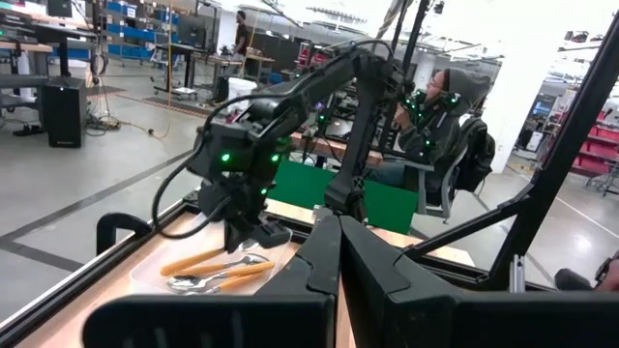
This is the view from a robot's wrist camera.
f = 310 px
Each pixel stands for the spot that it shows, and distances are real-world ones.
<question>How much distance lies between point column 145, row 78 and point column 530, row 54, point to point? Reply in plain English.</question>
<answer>The distance separating point column 145, row 78 and point column 530, row 54 is roughly 6.17 m.</answer>
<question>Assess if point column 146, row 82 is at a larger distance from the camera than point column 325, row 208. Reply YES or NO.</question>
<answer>YES.</answer>
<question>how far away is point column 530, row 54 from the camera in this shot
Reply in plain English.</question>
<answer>In this image, the depth of point column 530, row 54 is roughly 4.34 m.</answer>
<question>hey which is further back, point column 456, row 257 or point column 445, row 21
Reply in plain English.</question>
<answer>Out of point column 456, row 257 and point column 445, row 21, the one further from the camera is point column 445, row 21.</answer>
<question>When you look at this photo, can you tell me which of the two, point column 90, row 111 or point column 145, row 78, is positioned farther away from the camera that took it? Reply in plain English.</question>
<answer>From the camera's viewpoint, the farther of point column 90, row 111 and point column 145, row 78 is point column 145, row 78.</answer>
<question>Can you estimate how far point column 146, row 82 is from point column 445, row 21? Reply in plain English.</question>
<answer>The real-world distance between point column 445, row 21 and point column 146, row 82 is approximately 5.04 m.</answer>
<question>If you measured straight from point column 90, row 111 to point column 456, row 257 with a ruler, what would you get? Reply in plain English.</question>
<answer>Going straight from point column 90, row 111 to point column 456, row 257 covers 4.38 m.</answer>
